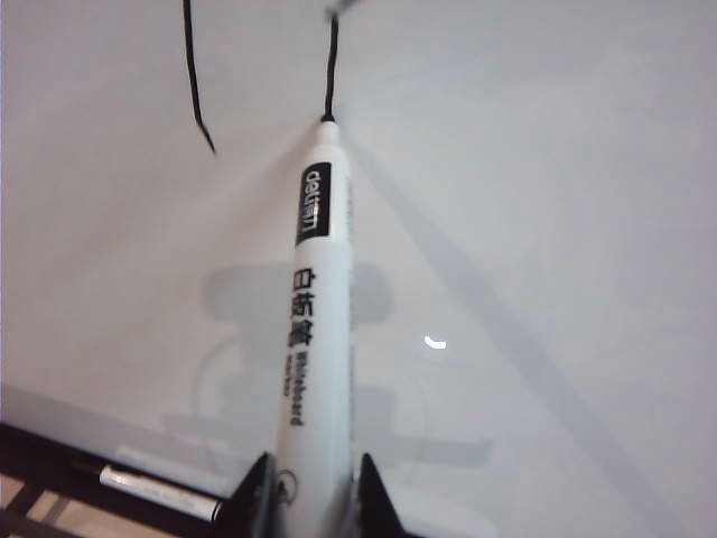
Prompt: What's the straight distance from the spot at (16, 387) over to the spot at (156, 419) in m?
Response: 0.125

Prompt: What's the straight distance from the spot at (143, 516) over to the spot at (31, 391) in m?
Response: 0.133

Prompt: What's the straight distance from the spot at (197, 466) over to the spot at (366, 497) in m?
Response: 0.340

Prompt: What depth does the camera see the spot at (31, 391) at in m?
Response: 0.384

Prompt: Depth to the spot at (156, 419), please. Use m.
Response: 0.355

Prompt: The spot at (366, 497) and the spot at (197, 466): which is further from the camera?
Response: spot at (197, 466)

